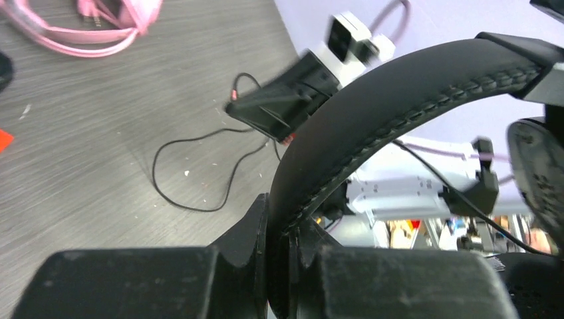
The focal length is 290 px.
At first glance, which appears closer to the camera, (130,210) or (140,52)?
(130,210)

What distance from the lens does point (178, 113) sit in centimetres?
54.3

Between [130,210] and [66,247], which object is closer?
[66,247]

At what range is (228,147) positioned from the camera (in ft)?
2.018

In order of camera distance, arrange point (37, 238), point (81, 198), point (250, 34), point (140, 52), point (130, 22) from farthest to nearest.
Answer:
point (250, 34) → point (140, 52) → point (130, 22) → point (81, 198) → point (37, 238)

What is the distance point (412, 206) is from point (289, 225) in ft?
1.671

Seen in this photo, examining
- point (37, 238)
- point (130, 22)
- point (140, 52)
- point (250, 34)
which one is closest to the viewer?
point (37, 238)

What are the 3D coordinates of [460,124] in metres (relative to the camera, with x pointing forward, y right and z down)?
(0.737, 0.462, -0.095)

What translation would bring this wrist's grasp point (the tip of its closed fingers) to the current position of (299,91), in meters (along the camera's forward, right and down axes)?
(0.171, 0.022, -0.096)

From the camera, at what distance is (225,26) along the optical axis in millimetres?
672

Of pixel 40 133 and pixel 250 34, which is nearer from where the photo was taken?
pixel 40 133

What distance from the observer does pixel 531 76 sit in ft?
0.243

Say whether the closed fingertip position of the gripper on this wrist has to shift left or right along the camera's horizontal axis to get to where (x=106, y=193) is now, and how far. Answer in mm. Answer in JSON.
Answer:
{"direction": "left", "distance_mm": 262}

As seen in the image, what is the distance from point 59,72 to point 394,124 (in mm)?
504

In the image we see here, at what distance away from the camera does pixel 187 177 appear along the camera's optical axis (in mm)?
532

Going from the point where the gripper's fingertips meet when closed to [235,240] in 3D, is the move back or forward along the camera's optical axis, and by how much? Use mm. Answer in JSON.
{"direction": "back", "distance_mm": 67}

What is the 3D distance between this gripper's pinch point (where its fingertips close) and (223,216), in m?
0.450

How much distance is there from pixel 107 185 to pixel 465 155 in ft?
1.806

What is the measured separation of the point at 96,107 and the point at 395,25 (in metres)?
0.687

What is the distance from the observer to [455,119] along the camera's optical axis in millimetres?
740

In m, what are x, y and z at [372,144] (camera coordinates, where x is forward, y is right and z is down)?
(0.079, 0.025, -0.005)

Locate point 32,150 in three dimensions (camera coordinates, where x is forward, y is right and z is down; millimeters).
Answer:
(376, -329, -14)

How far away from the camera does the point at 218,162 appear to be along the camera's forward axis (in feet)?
1.932

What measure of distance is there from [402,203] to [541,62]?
503 millimetres

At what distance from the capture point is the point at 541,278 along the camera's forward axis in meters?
0.154

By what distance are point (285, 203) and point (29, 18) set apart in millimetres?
469

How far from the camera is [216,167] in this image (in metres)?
0.584
